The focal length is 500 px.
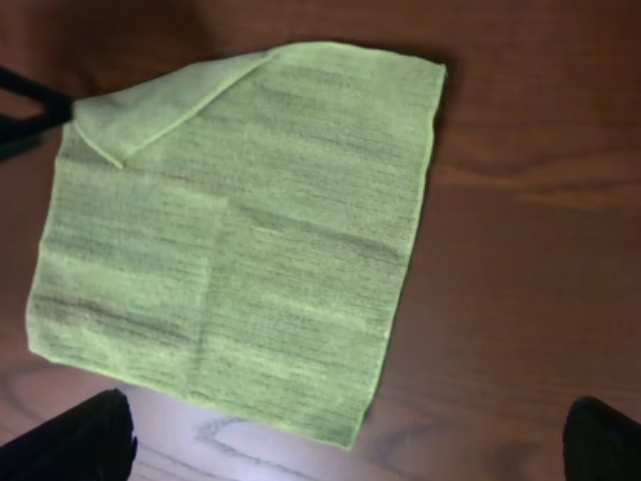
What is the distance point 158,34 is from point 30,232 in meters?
0.200

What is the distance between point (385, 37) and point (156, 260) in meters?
0.255

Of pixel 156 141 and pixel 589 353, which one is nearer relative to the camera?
pixel 589 353

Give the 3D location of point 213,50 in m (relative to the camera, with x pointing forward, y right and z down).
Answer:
(0.410, -0.085, -0.153)

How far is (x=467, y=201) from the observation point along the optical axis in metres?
0.376

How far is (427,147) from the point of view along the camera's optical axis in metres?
0.379

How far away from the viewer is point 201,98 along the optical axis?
41.1 centimetres

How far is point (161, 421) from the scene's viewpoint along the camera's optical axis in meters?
0.420

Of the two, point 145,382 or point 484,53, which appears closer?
point 484,53

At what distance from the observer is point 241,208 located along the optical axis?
40.6 cm

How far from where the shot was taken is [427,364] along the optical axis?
1.255 feet

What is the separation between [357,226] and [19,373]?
321mm

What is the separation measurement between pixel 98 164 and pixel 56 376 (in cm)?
18.5

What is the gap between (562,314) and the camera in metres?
0.364

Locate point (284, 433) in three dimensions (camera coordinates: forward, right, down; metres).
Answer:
(0.402, -0.028, 0.155)

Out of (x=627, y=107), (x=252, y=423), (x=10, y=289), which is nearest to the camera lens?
(x=627, y=107)

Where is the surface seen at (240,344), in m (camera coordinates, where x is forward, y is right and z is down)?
(0.407, -0.064, 0.084)

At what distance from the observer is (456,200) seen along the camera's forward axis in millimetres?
377

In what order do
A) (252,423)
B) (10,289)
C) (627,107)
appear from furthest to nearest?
(10,289) > (252,423) > (627,107)

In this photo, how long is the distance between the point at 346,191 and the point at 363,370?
0.140m

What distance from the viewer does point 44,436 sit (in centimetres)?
7.3

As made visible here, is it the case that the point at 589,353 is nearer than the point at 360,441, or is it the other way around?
the point at 589,353

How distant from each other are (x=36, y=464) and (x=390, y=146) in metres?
0.345
